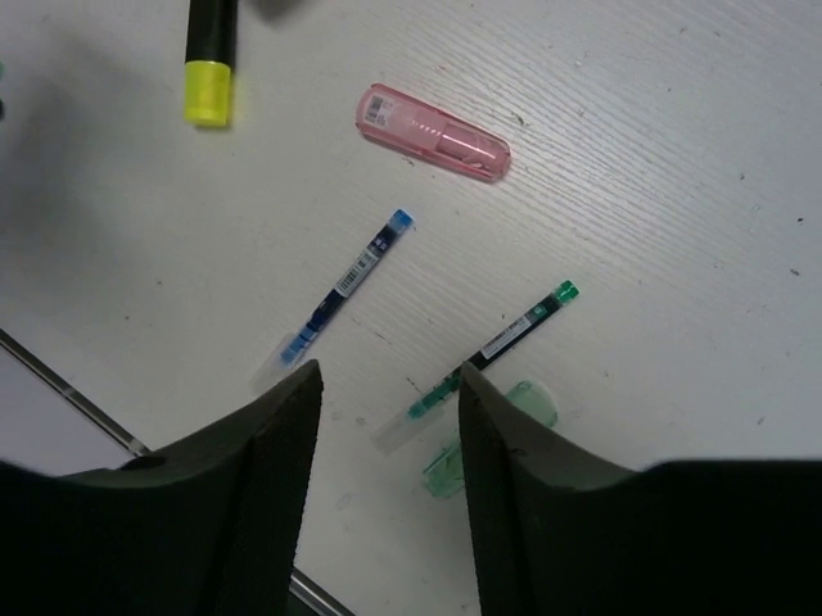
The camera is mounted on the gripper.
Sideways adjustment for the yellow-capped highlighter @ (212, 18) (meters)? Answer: left by 0.109 meters
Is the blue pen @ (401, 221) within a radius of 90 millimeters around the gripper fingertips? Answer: no
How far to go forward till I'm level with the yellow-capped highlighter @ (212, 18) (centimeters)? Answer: 22.9 centimeters
